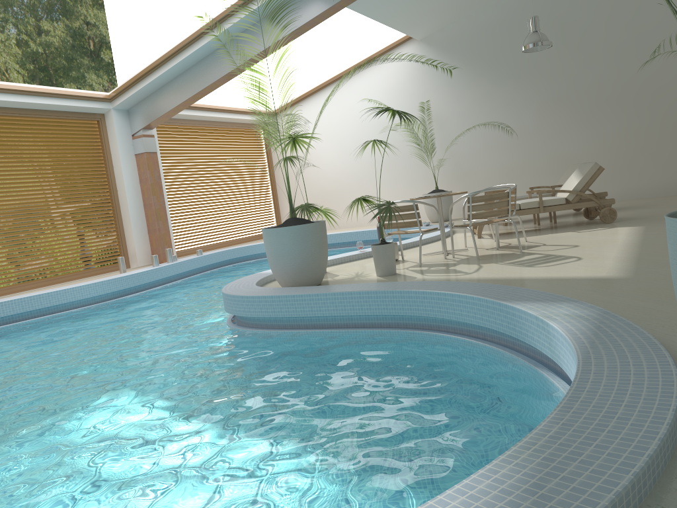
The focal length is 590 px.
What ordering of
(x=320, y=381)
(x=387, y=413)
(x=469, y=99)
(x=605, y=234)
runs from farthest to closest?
(x=469, y=99)
(x=605, y=234)
(x=320, y=381)
(x=387, y=413)

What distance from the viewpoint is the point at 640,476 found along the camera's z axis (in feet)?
4.95

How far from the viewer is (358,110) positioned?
14488mm

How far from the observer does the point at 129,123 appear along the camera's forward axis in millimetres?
11447

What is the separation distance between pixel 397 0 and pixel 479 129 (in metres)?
3.62

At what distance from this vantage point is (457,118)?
13.4 m

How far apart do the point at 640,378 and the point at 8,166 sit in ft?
33.6

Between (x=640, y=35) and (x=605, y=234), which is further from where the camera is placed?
(x=640, y=35)

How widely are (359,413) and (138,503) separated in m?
1.16

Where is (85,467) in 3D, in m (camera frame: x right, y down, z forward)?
(-1.23, 1.04, 2.85)

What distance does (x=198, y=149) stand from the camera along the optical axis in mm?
13746

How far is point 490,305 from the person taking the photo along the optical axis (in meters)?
3.85

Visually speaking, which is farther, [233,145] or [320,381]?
[233,145]

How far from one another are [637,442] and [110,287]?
850 cm

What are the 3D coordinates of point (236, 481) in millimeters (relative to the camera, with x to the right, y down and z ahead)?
(-433, 965, 2485)

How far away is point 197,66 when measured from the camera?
411 inches

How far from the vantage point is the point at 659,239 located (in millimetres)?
6015

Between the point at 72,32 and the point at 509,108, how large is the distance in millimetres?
16142

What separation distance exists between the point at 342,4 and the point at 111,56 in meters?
16.2

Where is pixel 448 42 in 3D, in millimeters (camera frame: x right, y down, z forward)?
(2475, -4749, 13181)

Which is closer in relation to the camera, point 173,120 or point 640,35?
point 640,35

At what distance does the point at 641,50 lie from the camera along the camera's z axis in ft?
37.5

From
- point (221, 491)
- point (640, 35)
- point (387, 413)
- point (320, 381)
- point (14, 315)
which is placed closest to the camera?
point (221, 491)
